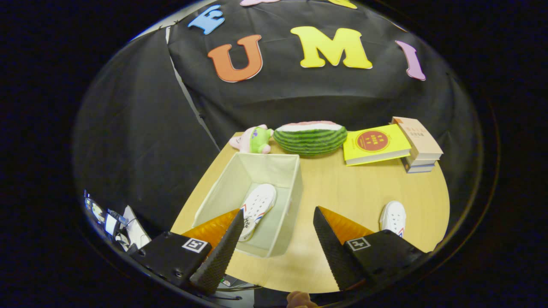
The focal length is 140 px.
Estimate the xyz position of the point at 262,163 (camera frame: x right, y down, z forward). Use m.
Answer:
(-0.045, 0.025, 0.395)

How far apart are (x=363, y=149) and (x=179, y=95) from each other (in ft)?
3.430

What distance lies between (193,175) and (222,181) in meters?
0.701

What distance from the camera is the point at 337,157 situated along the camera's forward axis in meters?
0.513

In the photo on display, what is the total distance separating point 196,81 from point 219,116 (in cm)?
32.1

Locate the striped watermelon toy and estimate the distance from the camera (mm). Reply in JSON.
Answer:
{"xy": [310, 137], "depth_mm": 470}

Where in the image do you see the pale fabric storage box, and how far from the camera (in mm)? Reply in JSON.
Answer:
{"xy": [286, 171], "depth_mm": 389}

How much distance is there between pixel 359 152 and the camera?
17.37 inches

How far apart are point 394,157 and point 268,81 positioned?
0.659m

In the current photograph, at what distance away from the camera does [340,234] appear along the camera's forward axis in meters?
0.085

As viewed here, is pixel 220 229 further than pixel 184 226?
No

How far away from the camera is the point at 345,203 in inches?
14.05

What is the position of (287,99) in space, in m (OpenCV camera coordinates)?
(0.046, -0.325, 0.638)

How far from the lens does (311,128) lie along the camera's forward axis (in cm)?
47.6

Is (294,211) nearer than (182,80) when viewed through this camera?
Yes

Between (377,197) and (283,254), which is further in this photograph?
(377,197)

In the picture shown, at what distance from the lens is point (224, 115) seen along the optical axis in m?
0.801

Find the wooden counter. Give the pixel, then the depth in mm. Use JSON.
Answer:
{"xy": [342, 184], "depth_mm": 415}

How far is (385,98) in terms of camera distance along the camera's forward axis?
480 mm

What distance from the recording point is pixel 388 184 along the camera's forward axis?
0.348 m
